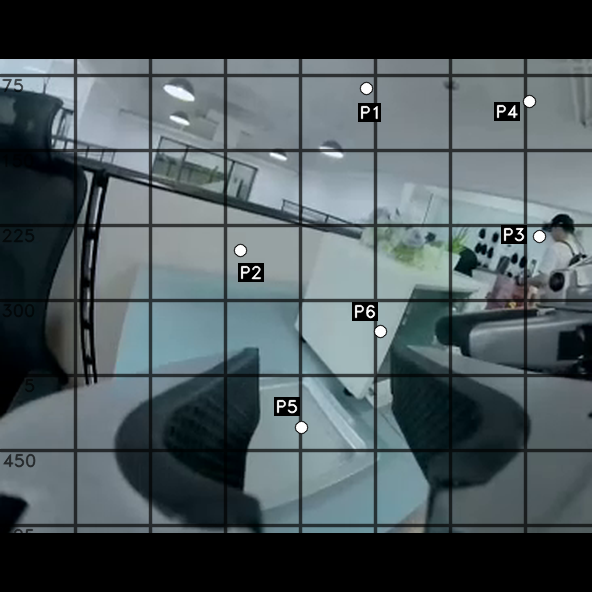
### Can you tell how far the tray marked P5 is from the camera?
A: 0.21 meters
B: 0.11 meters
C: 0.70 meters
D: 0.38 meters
D: 0.38 meters

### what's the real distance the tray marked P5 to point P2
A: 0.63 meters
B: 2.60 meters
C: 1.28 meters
A: 0.63 meters

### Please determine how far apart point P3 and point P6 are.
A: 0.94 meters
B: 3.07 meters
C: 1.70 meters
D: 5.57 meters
D: 5.57 meters

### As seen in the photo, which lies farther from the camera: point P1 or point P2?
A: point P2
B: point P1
B: point P1

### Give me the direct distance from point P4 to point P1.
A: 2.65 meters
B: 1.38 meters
A: 2.65 meters

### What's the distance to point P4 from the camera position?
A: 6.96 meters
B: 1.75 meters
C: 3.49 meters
B: 1.75 meters

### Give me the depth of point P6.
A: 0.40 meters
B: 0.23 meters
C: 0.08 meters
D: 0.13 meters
A: 0.40 meters

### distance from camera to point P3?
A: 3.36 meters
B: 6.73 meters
A: 3.36 meters

